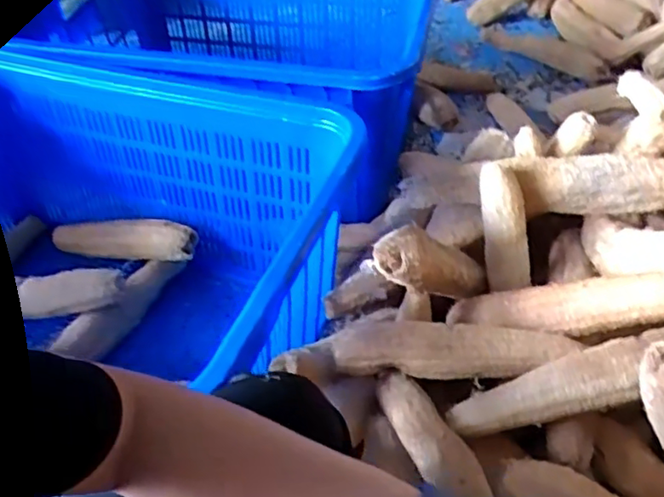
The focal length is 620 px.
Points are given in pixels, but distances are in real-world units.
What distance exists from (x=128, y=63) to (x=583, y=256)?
0.825m

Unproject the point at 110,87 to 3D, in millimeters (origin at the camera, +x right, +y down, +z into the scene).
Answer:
(-379, -276, 1064)

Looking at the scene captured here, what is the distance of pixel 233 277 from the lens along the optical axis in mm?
1222

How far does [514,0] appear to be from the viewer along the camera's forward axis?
6.341 feet

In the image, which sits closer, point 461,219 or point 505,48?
point 461,219

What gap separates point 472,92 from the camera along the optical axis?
5.474 feet

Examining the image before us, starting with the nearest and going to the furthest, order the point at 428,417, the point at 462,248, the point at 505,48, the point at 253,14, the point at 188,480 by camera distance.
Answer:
the point at 188,480 < the point at 428,417 < the point at 462,248 < the point at 253,14 < the point at 505,48

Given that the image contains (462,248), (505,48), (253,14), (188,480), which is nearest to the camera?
(188,480)

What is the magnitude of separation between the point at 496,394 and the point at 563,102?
1.078 m

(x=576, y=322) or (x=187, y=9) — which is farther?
(x=187, y=9)

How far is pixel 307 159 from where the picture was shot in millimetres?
1002

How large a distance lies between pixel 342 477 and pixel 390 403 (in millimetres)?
395

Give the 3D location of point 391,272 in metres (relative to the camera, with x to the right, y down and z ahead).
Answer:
(0.078, 0.032, 0.821)

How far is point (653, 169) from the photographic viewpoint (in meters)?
0.921

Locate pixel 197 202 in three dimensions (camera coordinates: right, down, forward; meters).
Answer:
(-0.249, -0.086, 1.148)

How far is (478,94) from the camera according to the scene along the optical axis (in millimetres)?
1652

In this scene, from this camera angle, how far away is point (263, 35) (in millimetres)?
1626

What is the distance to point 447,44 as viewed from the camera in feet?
6.386

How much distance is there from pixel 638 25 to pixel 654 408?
4.593 ft

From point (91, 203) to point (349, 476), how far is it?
98.8cm

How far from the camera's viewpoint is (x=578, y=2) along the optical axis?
1.861 meters

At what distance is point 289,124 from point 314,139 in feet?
0.154

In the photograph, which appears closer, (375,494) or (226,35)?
(375,494)
